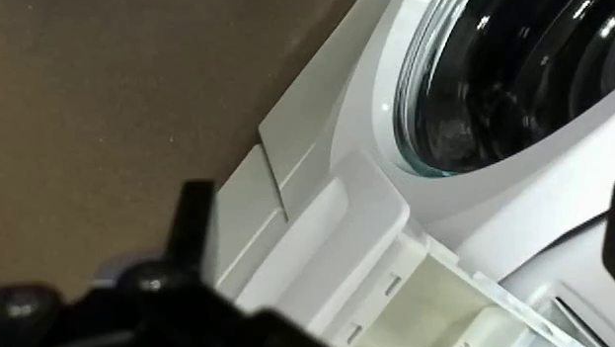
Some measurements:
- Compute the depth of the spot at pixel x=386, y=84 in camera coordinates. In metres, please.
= 0.692
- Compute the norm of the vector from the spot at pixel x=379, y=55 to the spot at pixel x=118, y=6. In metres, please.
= 0.480
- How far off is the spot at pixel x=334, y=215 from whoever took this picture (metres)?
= 0.343
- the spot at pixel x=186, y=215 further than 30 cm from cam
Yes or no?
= no
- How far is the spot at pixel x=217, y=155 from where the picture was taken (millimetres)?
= 1111
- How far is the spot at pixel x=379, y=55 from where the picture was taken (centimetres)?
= 70.5
